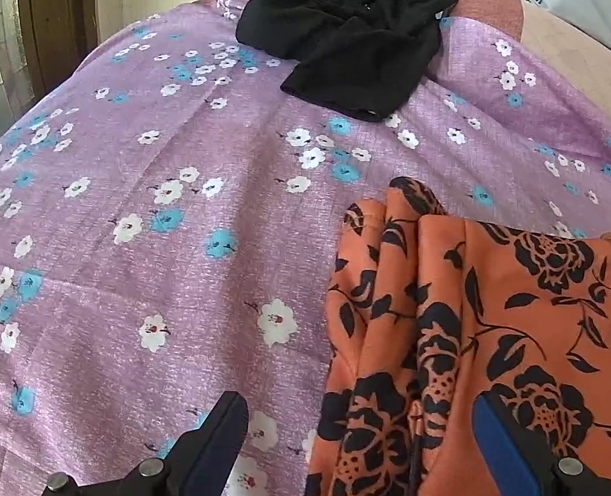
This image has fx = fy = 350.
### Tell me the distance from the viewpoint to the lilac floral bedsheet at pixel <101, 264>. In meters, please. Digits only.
0.204

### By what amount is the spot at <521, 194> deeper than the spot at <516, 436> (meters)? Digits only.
0.238

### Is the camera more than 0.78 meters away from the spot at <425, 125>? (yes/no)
No

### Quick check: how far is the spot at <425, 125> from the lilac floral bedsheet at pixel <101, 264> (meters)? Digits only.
0.340

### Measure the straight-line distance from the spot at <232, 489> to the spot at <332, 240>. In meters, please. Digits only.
0.162

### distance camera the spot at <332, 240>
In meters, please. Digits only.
0.234

